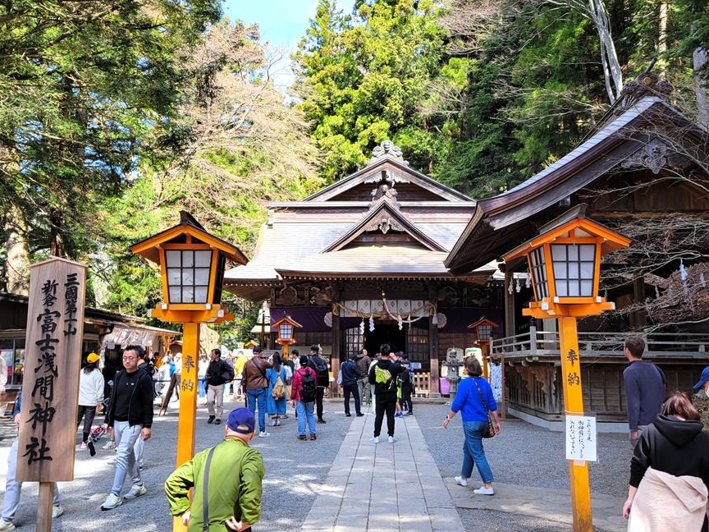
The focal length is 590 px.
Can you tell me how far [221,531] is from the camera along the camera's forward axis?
323cm

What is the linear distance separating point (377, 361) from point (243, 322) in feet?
84.3

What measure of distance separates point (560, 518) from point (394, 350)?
1587cm

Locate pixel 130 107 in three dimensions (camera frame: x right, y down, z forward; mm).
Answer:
(-4104, -2900, 10836)

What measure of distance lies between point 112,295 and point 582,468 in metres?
22.9

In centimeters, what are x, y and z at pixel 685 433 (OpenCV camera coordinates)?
(190, 96, 341)

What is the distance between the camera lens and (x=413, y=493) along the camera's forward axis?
6.82 meters

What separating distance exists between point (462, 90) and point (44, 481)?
2996 cm

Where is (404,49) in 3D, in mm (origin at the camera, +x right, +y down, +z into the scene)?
(2817, -12073, 32988)

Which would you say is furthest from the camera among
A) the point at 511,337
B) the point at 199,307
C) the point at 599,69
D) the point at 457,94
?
the point at 457,94

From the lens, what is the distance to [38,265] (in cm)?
539

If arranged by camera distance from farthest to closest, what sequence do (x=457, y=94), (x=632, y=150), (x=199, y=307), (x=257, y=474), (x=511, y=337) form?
(x=457, y=94) > (x=511, y=337) > (x=632, y=150) > (x=199, y=307) > (x=257, y=474)

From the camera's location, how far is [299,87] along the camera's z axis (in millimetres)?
34135

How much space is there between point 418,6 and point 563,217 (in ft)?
111

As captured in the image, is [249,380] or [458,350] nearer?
[249,380]

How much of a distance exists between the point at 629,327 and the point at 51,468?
454 inches

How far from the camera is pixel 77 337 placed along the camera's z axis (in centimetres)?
522

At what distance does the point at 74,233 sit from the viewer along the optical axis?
12863 millimetres

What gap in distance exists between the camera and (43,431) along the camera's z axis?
5.03 meters

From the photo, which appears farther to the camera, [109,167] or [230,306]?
[230,306]

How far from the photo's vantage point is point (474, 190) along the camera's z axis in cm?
2884

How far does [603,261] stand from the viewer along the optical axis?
36.3 ft

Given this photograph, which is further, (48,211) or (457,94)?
(457,94)
